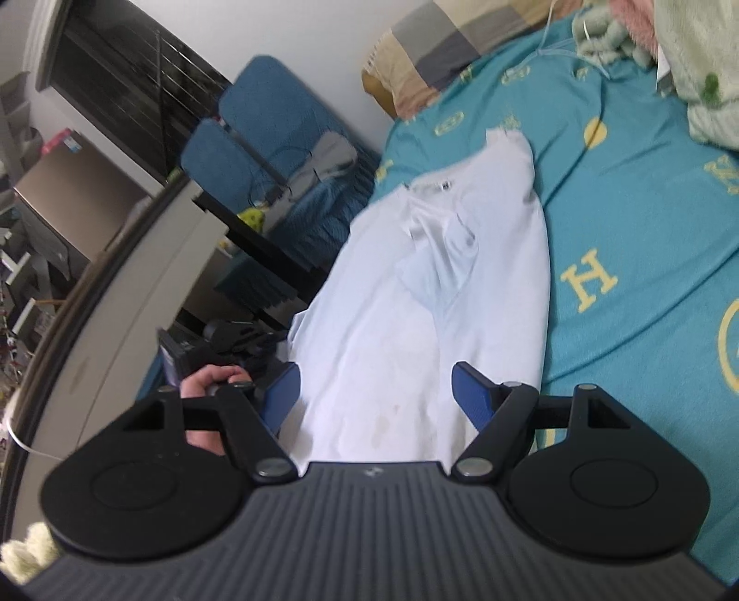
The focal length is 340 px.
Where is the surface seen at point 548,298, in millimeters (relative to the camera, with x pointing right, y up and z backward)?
(143, -9, -260)

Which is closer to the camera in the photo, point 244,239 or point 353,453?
point 353,453

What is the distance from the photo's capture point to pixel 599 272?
0.24 metres

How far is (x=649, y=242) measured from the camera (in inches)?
8.62

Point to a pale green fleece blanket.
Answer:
(697,60)

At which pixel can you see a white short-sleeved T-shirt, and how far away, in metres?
(414, 295), 0.387 metres

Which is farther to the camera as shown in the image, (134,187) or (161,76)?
(134,187)

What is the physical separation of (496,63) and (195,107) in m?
1.41

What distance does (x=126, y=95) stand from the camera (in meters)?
1.29

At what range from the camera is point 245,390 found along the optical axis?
9.6cm

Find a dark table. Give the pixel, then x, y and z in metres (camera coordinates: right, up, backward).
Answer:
(249, 230), at (-0.335, 0.151, -0.861)

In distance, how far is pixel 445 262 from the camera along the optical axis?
363 mm

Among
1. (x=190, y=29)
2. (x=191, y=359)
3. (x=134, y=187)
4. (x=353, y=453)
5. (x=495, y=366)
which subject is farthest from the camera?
(x=134, y=187)

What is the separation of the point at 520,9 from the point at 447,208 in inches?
28.11

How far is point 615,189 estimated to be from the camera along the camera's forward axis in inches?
10.71

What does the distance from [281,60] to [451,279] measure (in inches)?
48.26

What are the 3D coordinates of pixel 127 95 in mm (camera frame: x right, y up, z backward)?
(-1362, 1054, -1290)

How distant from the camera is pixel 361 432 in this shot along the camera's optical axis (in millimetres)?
327

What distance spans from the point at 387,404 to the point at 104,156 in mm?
2236

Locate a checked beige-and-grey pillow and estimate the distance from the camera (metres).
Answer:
(444,41), 0.740 metres

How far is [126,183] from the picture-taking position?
5.237ft
